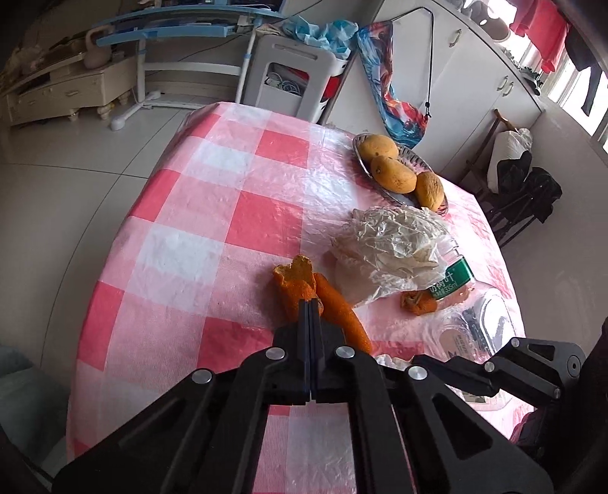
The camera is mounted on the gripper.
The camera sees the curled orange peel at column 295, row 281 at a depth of 14.6 centimeters.
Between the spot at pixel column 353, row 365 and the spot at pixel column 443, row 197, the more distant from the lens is the spot at pixel column 443, row 197.
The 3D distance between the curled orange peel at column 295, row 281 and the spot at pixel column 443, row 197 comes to 24.0 centimeters.
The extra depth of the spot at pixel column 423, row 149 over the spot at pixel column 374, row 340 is 95.1 centimeters.
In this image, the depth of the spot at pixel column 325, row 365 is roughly 7.7 centimeters.
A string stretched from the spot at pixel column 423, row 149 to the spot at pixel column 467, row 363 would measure 131.1 centimeters.
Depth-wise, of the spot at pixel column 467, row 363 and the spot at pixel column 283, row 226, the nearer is the spot at pixel column 467, row 363.
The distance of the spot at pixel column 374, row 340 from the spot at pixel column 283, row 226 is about 11.0 centimeters.
